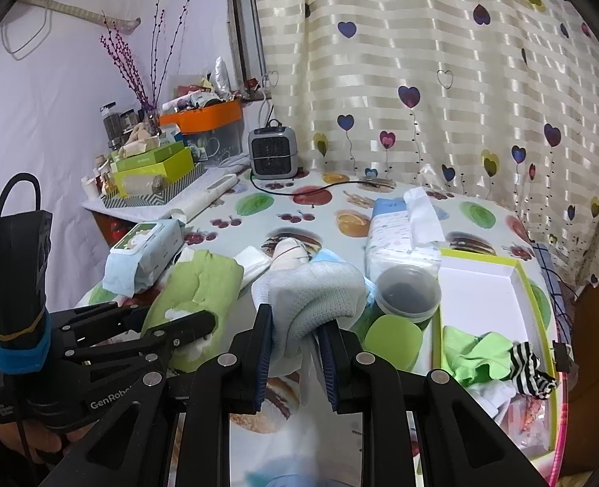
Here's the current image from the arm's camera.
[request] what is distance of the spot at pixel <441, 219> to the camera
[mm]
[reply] 416 millimeters
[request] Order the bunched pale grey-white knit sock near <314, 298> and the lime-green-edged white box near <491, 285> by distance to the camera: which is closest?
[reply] the bunched pale grey-white knit sock
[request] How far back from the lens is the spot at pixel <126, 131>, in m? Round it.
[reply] 0.83 meters
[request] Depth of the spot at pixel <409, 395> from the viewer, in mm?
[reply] 62 millimeters
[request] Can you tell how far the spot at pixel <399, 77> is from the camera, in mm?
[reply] 507 millimeters
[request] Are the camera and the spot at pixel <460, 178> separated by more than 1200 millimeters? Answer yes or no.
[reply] no
